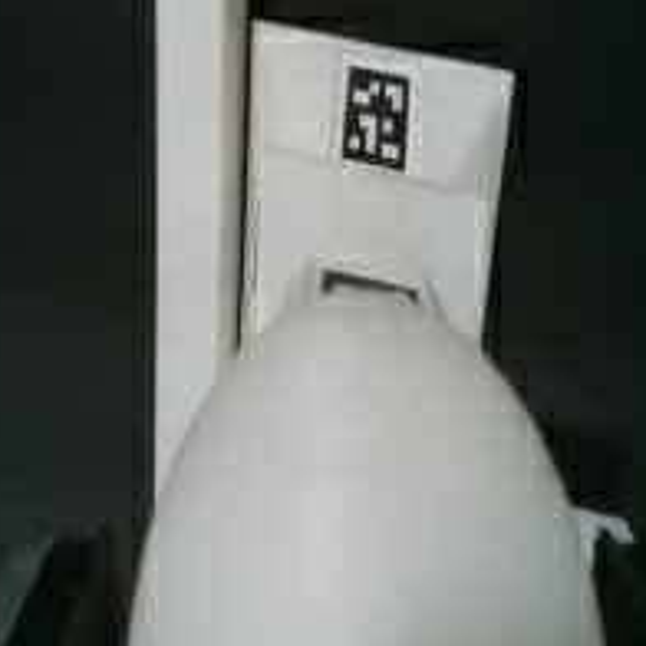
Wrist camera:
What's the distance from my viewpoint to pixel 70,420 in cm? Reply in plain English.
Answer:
21.0 cm from the camera.
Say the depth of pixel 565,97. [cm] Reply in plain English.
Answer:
Pixel 565,97 sits about 17.3 cm away.
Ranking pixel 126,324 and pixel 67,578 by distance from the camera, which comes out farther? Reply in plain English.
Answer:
Farther: pixel 126,324
